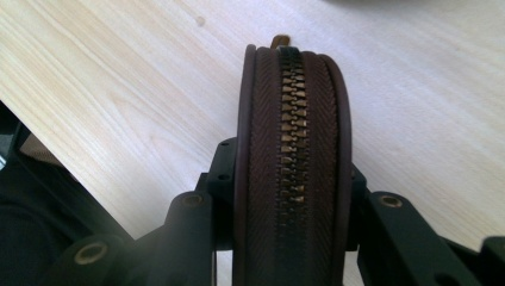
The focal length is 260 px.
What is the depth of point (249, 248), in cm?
7.2
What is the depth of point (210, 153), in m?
0.167
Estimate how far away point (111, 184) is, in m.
0.191
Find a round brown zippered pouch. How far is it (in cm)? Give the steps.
Pixel: (293, 165)
Edge pixels: (236, 165), (350, 169)
Span in pixels = sqrt((350 - 236)^2 + (169 - 165)^2) = 114 px
Real span: about 3.0 cm
Depth = focal length * real span / span in pixels = 260 * 3.0 / 114 = 6.8 cm
